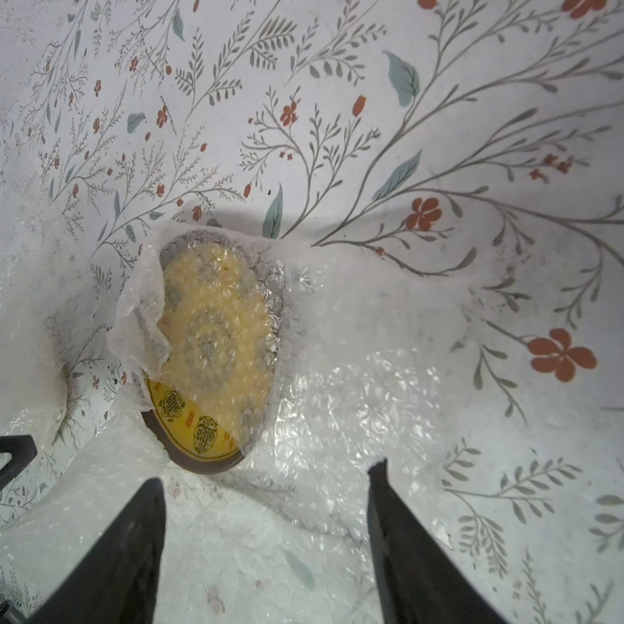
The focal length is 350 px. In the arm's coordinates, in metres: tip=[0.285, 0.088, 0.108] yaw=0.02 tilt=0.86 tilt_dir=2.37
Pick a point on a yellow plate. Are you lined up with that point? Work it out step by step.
Yellow plate: at (202, 446)
Spot straight below the gripper: (397, 432)
Offset right in the picture ~ -0.130 m
Offset up in the picture ~ -0.027 m
Picture right, in the arm's axes = (cos(yaw), sin(yaw)) = (cos(0.02), sin(0.02)) = (1.000, 0.020)
Picture up, in the arm's axes = (-sin(yaw), cos(yaw)) = (-0.020, 1.000)
Move = offset right * picture right + offset up * picture up = -0.130 * (1.000, 0.020) + (-0.027) * (-0.020, 1.000) = (-0.129, -0.030) m
Goal = tip + move = (0.285, 0.088) + (-0.129, -0.030) = (0.156, 0.058) m
Distance to move = sqrt((-0.129)**2 + (-0.030)**2) = 0.132 m
Lined up (within 0.02 m)? 0.132 >= 0.02, so no
